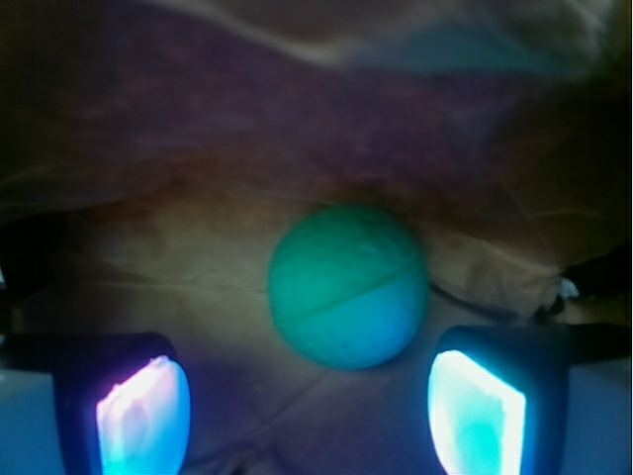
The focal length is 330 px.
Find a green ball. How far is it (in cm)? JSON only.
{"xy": [348, 282], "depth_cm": 7.2}
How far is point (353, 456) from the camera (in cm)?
7.6
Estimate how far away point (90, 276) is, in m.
0.100
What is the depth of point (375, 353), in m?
0.075
